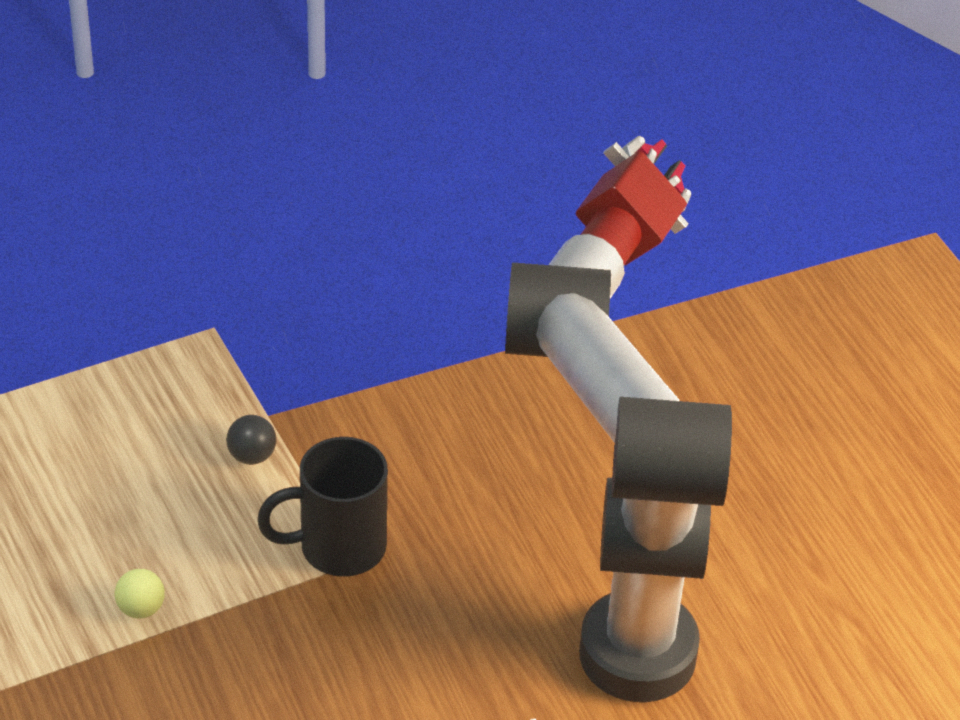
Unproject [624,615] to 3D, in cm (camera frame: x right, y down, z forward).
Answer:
(11.1, 19.7, 181.9)

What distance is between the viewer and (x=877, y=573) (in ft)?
6.434

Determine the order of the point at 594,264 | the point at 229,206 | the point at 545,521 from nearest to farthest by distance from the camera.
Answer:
1. the point at 594,264
2. the point at 545,521
3. the point at 229,206

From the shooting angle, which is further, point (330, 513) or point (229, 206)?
point (229, 206)

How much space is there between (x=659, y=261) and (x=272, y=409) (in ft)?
2.165

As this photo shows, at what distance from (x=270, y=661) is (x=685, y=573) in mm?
348

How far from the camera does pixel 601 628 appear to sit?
6.117ft

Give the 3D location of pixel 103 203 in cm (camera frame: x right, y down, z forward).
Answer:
(-58.2, -24.2, 364.7)

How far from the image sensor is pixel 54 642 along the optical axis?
6.157 ft

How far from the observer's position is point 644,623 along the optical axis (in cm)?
181.4

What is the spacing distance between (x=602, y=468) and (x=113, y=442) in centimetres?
42.2

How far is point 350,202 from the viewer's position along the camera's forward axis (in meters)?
3.670

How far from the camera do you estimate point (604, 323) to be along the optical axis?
176.2 cm

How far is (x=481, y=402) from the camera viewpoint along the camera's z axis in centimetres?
208.5

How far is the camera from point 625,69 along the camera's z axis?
3.934m

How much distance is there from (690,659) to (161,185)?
2014 millimetres

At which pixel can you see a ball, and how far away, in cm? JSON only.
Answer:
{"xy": [251, 439], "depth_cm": 199.0}
